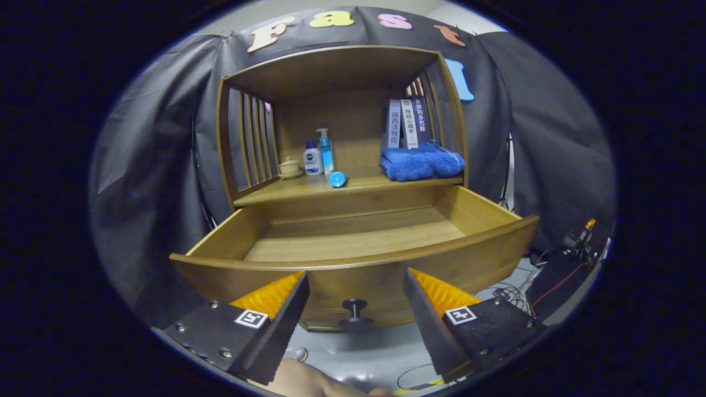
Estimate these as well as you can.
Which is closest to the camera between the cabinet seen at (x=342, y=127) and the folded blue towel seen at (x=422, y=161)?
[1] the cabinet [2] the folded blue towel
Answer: [2] the folded blue towel
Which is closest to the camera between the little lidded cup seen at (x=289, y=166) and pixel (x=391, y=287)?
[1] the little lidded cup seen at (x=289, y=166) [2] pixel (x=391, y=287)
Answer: [2] pixel (x=391, y=287)
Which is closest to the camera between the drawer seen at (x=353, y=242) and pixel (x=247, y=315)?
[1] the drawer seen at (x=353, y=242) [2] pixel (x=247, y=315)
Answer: [2] pixel (x=247, y=315)
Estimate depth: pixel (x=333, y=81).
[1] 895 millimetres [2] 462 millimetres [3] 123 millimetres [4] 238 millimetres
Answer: [2] 462 millimetres
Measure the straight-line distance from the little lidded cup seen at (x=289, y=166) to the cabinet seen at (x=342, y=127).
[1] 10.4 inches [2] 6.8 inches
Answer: [1] 10.4 inches
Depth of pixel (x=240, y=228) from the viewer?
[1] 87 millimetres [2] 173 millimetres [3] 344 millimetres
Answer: [3] 344 millimetres
